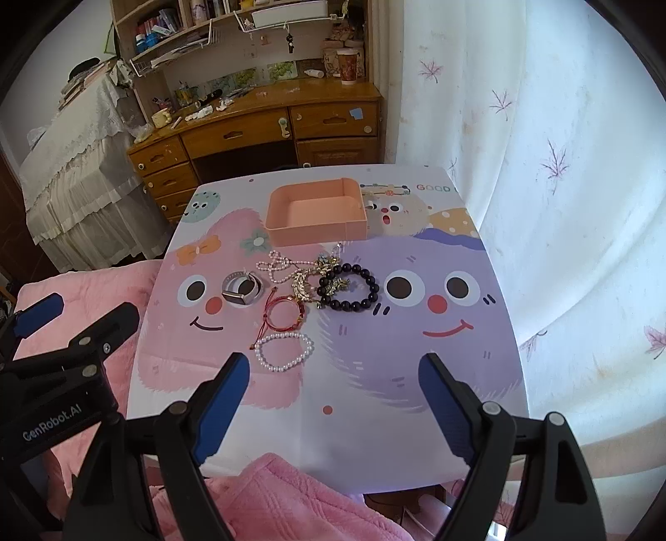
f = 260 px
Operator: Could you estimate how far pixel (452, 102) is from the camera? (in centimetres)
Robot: About 43.8 centimetres from the camera.
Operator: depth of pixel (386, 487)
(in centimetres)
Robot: About 24.6 centimetres from the camera.
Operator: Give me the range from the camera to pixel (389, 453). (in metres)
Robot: Roughly 0.271 metres from the viewpoint.
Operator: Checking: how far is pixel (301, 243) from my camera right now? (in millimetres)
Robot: Estimated at 451 millimetres.
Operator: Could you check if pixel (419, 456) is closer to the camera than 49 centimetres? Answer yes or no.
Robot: Yes.
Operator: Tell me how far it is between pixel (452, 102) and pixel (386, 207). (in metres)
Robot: I'd say 0.331 metres.
